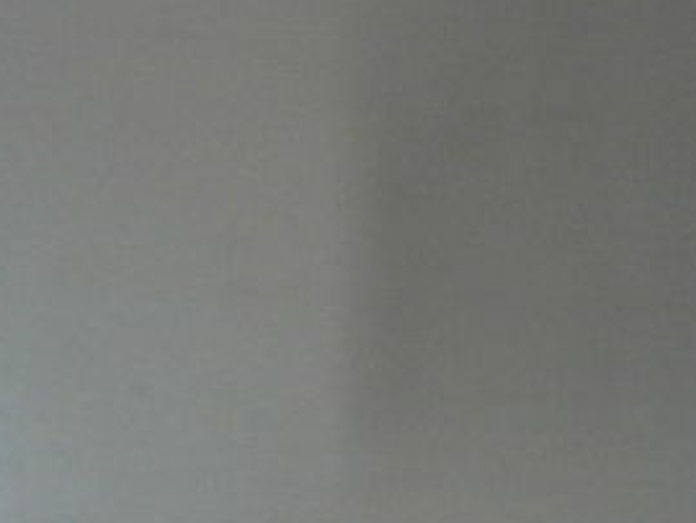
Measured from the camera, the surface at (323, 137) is 24.8 centimetres away.
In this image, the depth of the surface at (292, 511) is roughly 25.1 centimetres.
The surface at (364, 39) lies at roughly 24.8 centimetres from the camera.
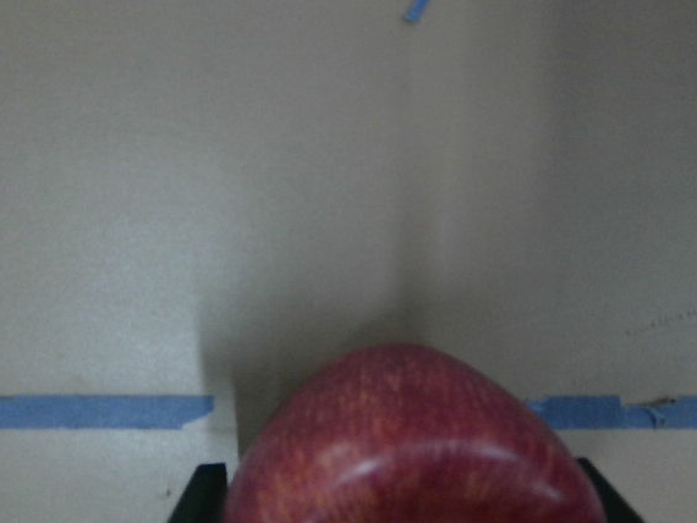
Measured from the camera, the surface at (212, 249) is 14.5 centimetres away.
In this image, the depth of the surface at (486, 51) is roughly 13.7 centimetres.
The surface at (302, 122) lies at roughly 13.9 centimetres from the camera.
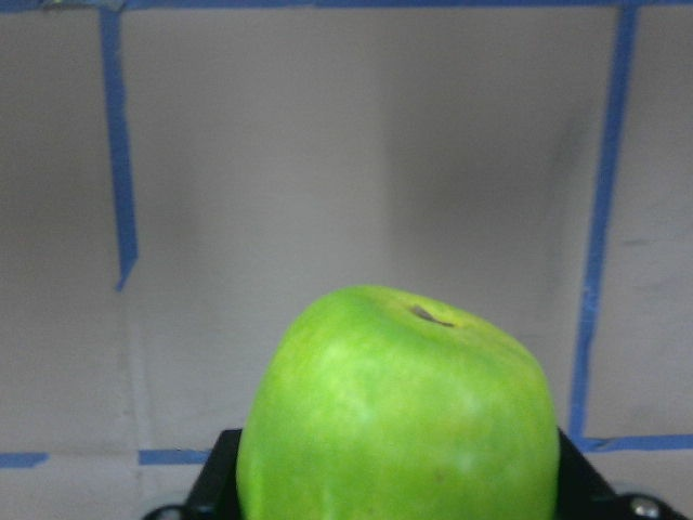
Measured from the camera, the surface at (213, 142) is 24.7 centimetres away.
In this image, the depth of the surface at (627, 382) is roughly 28.2 centimetres.
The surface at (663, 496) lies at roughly 30.0 centimetres from the camera.
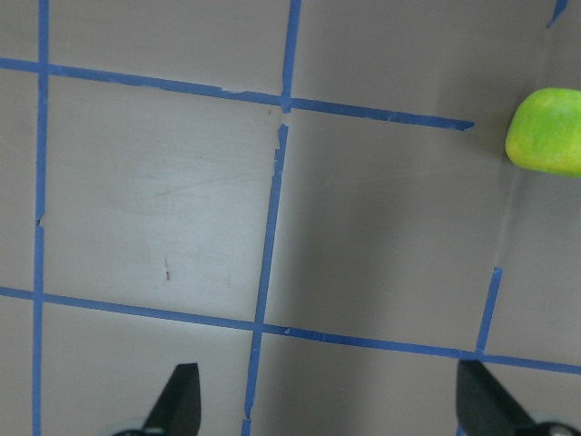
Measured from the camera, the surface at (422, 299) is 44.5 centimetres away.
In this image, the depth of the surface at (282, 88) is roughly 40.8 centimetres.
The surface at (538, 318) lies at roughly 44.6 centimetres from the camera.
